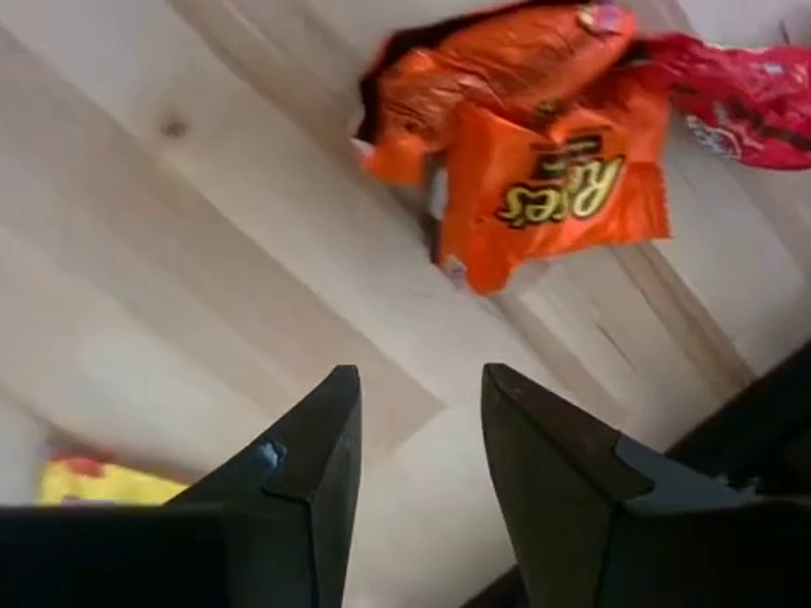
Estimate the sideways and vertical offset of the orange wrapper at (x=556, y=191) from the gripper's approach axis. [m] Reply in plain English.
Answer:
It's 0.033 meters to the right and 0.033 meters up in the gripper's frame.
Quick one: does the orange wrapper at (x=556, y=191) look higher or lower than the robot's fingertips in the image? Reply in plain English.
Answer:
The orange wrapper at (x=556, y=191) is higher in the image.
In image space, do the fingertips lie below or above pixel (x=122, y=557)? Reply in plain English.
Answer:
The fingertips appear above pixel (x=122, y=557) in the 2D image.
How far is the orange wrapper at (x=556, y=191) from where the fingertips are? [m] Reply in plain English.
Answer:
Something like 0.064 meters.
